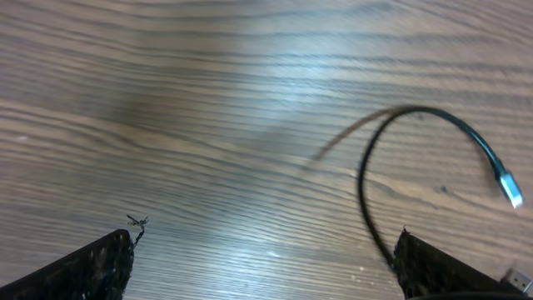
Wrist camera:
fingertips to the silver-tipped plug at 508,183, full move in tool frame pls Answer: right: 20.6 cm, down: 5.4 cm, forward: 12.2 cm
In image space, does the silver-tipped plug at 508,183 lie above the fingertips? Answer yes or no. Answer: yes
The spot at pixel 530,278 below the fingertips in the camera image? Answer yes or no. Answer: yes
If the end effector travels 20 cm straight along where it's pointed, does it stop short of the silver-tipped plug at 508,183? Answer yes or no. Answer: no
